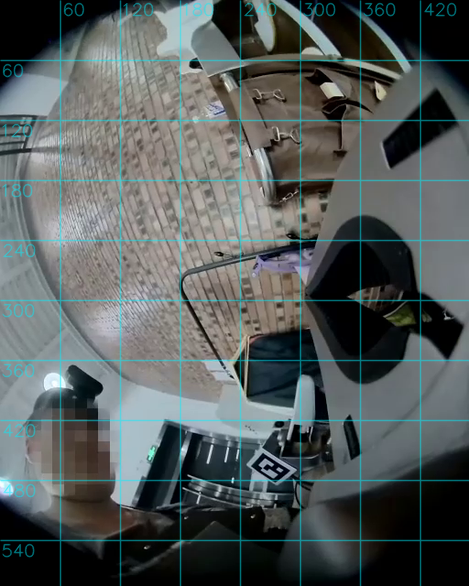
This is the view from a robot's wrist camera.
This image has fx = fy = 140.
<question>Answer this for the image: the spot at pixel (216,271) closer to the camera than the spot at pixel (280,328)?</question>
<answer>Yes.</answer>
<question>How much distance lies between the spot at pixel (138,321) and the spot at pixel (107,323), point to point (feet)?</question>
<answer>I'd say 3 ft.</answer>
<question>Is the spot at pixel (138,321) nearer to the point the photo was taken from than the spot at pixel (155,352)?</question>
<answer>Yes.</answer>
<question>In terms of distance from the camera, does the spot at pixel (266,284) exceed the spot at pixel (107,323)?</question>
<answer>No.</answer>
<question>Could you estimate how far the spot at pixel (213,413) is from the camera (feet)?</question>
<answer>7 ft or so.</answer>
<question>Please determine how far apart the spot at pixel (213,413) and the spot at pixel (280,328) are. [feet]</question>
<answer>approx 8 ft</answer>
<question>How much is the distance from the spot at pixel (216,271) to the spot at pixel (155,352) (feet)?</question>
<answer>Around 5 ft.</answer>
